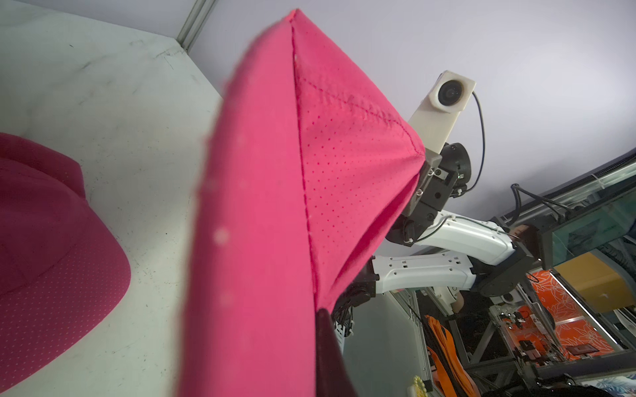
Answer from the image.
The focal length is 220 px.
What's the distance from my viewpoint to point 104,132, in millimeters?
Approx. 357 millimeters.

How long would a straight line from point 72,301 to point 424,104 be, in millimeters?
Approx. 417 millimeters.

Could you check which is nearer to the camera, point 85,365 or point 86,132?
Point 85,365.

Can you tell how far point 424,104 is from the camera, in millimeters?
Approx. 238 millimeters.

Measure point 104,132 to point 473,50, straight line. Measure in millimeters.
Approx. 787 millimeters.

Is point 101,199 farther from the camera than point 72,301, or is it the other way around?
Point 101,199.

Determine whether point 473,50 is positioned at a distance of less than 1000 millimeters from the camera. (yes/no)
Yes.

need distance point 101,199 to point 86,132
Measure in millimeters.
Approx. 112 millimeters.

